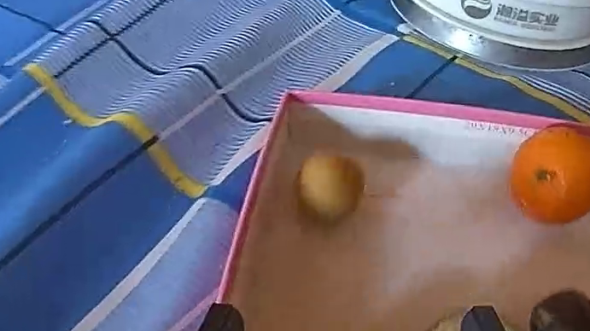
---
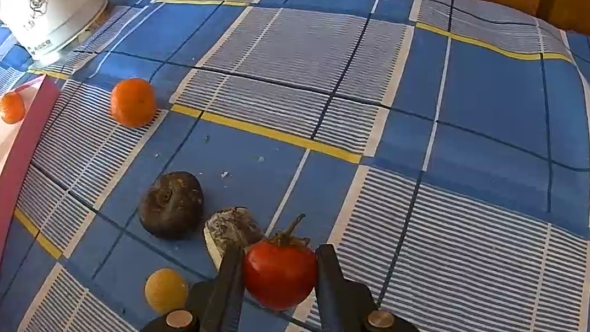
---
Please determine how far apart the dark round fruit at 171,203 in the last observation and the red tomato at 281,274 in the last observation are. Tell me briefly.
approx 11.5 cm

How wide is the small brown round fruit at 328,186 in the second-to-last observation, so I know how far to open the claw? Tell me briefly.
2.5 cm, roughly.

